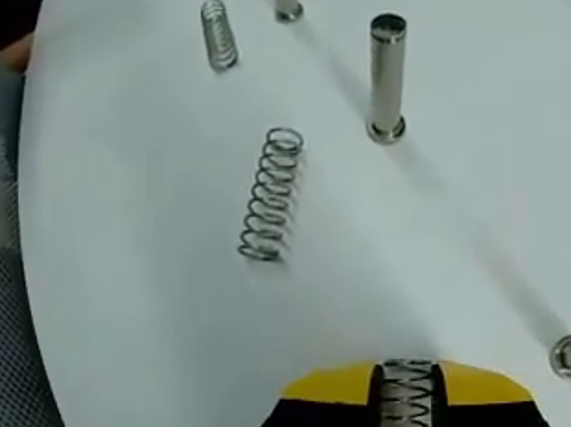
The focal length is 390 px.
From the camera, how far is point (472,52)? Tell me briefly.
Its depth is about 0.17 metres.
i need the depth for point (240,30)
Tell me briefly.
The depth is 0.21 metres.
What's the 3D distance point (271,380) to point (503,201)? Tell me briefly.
Around 0.11 metres, point to point.
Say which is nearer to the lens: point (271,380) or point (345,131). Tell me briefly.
Point (271,380) is nearer the lens.
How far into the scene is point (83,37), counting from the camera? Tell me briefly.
About 0.26 metres from the camera.
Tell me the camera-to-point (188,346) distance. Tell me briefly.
Approximately 0.14 metres.
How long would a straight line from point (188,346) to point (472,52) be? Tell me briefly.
That's roughly 0.19 metres.
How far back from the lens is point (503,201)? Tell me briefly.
Its depth is about 0.14 metres.
